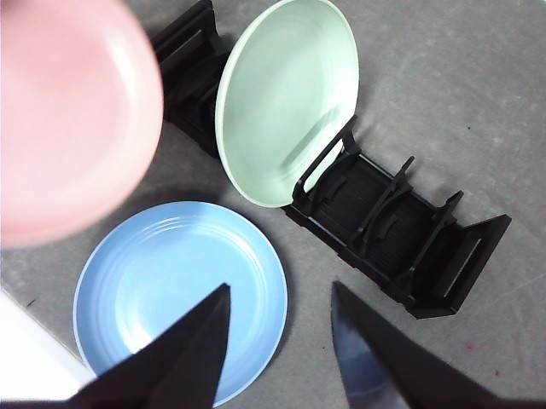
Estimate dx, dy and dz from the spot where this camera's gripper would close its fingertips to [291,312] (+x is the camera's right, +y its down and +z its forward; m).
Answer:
(0.011, 0.085, 0.282)

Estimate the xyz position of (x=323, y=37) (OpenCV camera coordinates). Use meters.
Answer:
(0.044, -0.165, 0.382)

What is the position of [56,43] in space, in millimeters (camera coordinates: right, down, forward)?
(-160, -115, 278)

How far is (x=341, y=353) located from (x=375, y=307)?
1.079 ft

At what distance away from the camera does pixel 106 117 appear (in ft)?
0.97

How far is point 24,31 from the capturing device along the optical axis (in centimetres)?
26.7

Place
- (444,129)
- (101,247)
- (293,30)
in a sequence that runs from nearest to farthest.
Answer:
(293,30) < (101,247) < (444,129)

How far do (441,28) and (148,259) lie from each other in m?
0.51

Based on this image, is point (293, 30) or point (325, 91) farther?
point (325, 91)

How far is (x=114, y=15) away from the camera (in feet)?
0.93

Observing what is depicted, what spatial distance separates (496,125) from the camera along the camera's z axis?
511 millimetres

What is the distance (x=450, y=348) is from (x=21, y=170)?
42.7cm

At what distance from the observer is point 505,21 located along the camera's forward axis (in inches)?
22.66

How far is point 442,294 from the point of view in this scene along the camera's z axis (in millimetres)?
366

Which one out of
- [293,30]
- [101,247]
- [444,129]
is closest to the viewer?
[293,30]

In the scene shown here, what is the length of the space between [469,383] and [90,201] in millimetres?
281

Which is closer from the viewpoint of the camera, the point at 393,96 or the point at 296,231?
the point at 296,231

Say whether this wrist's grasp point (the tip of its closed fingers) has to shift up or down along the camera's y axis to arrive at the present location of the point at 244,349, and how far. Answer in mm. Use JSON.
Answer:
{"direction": "down", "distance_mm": 115}

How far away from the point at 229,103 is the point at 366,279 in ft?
0.79

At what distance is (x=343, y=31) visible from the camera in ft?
1.25

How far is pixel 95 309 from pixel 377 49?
46.9 cm

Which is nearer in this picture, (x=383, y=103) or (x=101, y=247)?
(x=101, y=247)

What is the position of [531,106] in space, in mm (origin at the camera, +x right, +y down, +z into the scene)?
(344, -134, 528)

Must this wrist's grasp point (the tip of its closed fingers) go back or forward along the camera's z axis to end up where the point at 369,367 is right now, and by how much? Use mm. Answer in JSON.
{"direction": "back", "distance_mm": 41}

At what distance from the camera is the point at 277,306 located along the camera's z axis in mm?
387

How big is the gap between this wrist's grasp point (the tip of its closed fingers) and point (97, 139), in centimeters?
23.5

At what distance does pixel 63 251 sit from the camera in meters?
0.40
